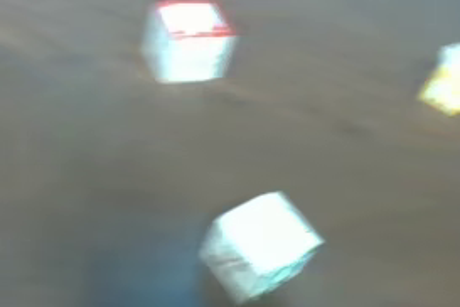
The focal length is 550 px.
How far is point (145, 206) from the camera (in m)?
0.245
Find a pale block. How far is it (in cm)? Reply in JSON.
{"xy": [262, 243], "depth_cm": 22.1}
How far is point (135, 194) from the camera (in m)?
0.247
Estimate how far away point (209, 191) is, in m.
0.264
